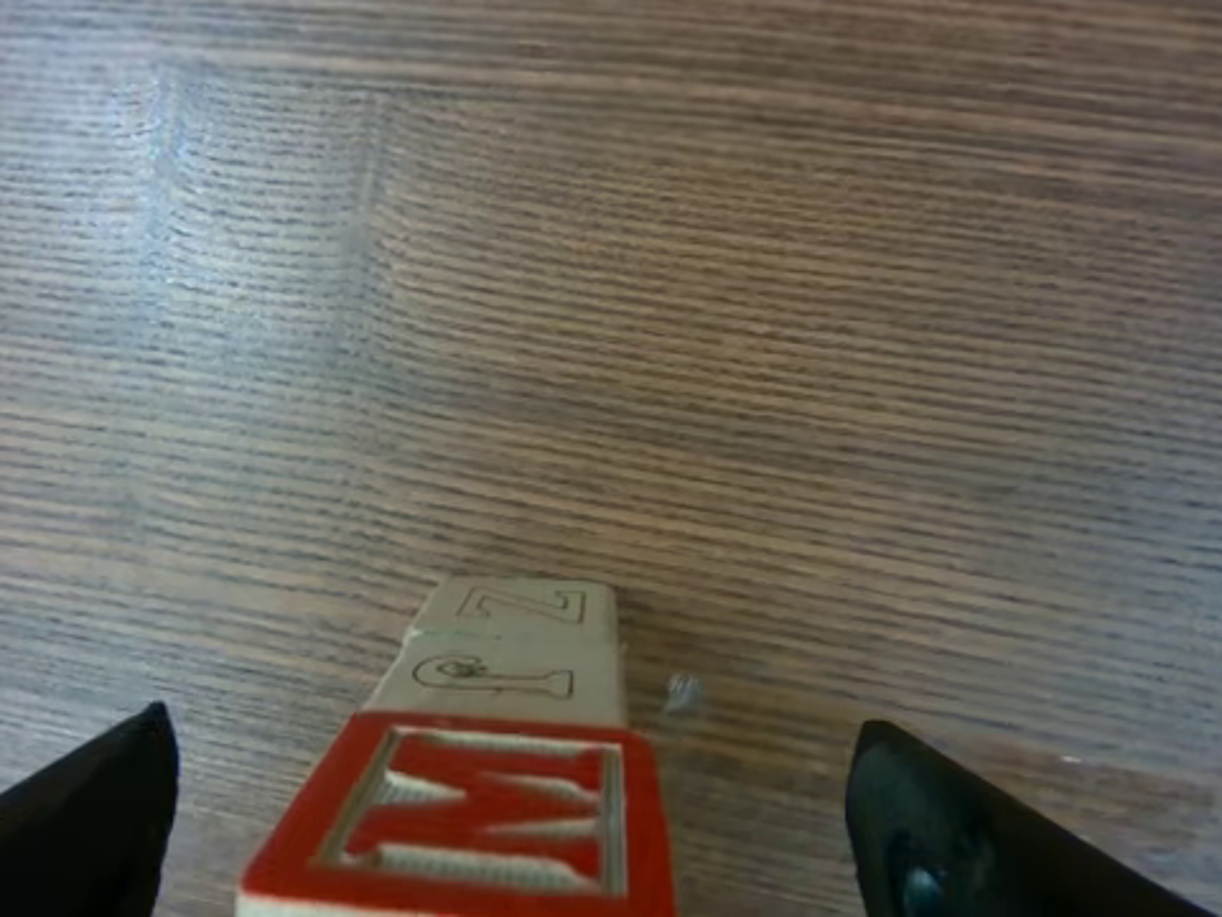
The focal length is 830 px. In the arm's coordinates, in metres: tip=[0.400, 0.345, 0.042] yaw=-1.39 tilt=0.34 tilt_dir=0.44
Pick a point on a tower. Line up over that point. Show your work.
Tower: pixel (500, 668)
Going straight down, the gripper lands at: (538, 623)
Offset right in the image ≈ -0.002 m
Offset up in the image ≈ 0.009 m (as if seen from straight overhead; perspective puts the point's pixel below the landing spot)
Image right, in the arm's axes = (cos(yaw), sin(yaw)) = (cos(-1.39), sin(-1.39)) = (0.180, -0.984)
Image up, in the arm's axes = (-sin(yaw), cos(yaw)) = (0.984, 0.180)
Move = offset right × image right + offset up × image up = -0.002 × (0.180, -0.984) + 0.009 × (0.984, 0.180) = (0.008, 0.004) m
Target = tip + move = (0.400, 0.345) + (0.008, 0.004) = (0.408, 0.349) m
Length of the move = √(0.008² + 0.004²) = 0.009 m
Lined up before moving (within 0.02 m)? 0.009 < 0.02, so yes
